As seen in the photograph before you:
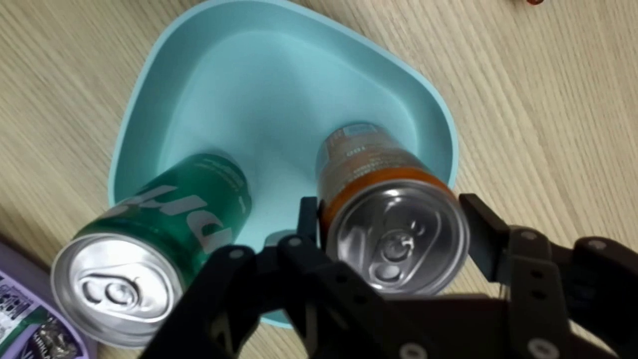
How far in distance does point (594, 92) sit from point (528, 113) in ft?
0.132

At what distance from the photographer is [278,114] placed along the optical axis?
0.227 metres

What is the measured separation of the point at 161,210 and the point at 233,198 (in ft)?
0.171

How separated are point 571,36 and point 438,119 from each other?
9.5 cm

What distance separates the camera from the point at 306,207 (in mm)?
155

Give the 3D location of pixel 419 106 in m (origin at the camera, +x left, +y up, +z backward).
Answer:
(-0.058, 0.041, -0.217)

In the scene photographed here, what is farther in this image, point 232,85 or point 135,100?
point 232,85

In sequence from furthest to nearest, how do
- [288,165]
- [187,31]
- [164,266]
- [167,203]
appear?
[288,165] > [187,31] > [167,203] > [164,266]

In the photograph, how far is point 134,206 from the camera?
0.500ft

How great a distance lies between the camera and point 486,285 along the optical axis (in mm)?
269

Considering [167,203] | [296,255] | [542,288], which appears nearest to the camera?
[542,288]

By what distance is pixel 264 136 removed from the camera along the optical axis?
0.231 m

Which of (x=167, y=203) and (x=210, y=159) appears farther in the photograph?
(x=210, y=159)

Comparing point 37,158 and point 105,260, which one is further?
point 37,158

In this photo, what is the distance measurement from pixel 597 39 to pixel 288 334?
0.286 m

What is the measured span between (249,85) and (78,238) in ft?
0.412

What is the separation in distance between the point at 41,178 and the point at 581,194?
0.363 m

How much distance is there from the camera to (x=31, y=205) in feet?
0.821

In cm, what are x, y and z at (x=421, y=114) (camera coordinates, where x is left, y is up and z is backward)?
(-6.0, 3.7, -22.0)

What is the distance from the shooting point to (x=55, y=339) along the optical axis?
25.5 centimetres

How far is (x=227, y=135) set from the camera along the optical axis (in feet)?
0.759

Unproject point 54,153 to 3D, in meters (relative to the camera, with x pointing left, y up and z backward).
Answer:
(0.176, 0.014, -0.238)

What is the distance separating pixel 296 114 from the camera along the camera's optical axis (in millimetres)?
227
